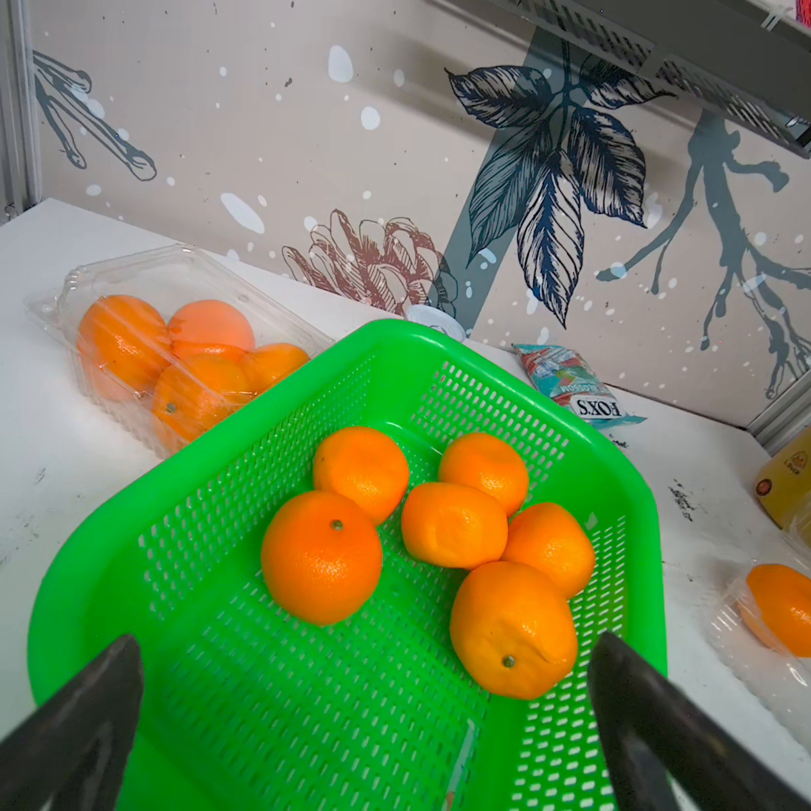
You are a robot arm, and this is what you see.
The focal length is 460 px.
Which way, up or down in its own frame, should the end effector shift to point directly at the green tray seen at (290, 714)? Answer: down
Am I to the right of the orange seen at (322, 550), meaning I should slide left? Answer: yes
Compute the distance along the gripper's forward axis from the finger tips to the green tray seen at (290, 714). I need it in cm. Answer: 9.0 cm
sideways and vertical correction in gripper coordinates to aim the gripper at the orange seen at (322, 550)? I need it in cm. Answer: left: 2.3 cm / down: 10.6 cm
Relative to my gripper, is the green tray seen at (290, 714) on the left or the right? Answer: left
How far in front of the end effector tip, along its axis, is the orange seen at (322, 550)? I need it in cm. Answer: 13.6 cm
